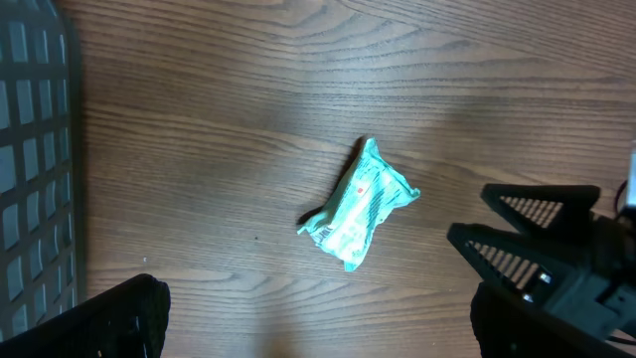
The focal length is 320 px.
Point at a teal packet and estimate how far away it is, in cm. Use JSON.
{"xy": [374, 190], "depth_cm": 31.3}
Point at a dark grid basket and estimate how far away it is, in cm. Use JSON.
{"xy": [43, 288], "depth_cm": 23.6}
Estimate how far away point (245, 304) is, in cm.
37.1
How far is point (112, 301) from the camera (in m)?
0.07
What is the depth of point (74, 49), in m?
0.26
